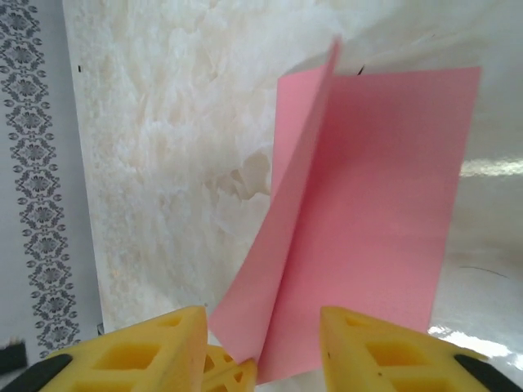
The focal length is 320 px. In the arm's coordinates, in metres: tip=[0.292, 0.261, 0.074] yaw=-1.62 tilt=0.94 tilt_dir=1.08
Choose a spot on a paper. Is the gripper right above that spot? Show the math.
Paper: pixel (351, 237)
Going straight down, the gripper lands at: (383, 273)
Gap right in the image ~ -0.016 m
Gap up in the image ~ 0.013 m
Image right, in the arm's axes = (cos(yaw), sin(yaw)) = (cos(-1.62), sin(-1.62)) = (-0.049, -0.999)
Image up, in the arm's axes = (-sin(yaw), cos(yaw)) = (0.999, -0.049)
Move = gap right * image right + gap up * image up = -0.016 * (-0.049, -0.999) + 0.013 * (0.999, -0.049) = (0.014, 0.015) m
New position = tip + move = (0.292, 0.261) + (0.014, 0.015) = (0.306, 0.276) m
Distance to move = sqrt(0.014**2 + 0.015**2) = 0.021 m
Lined up (within 0.02 m)? 0.021 >= 0.02, so no
